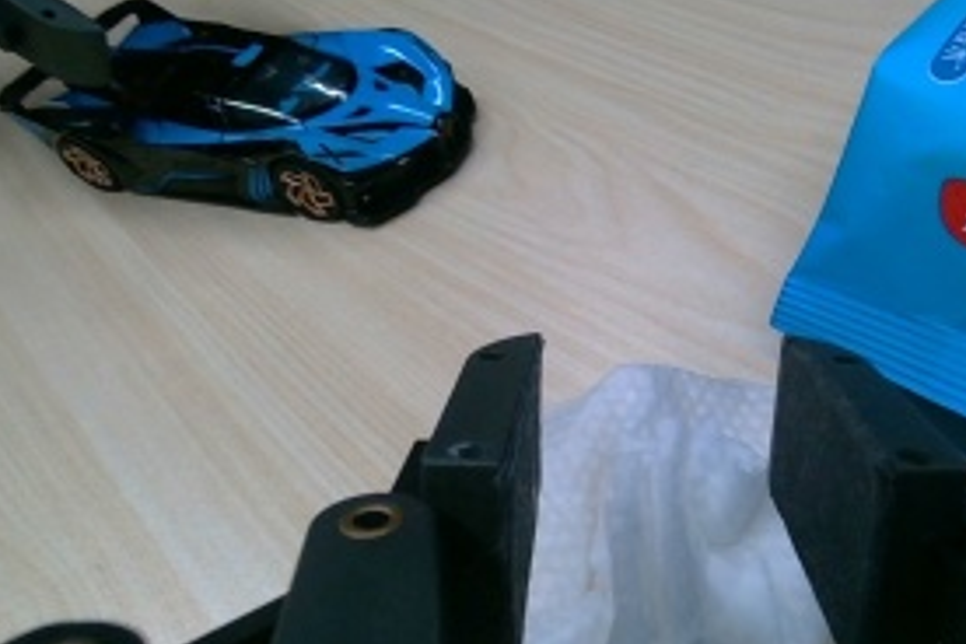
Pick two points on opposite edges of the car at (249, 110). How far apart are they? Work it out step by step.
True size: about 15.4 cm
Edges: (10, 81), (469, 138)
Apparent size = sqrt((469 - 10)^2 + (138 - 81)^2) = 463 px
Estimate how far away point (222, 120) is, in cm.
23.0
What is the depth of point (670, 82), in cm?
24.6
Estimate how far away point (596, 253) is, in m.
0.200
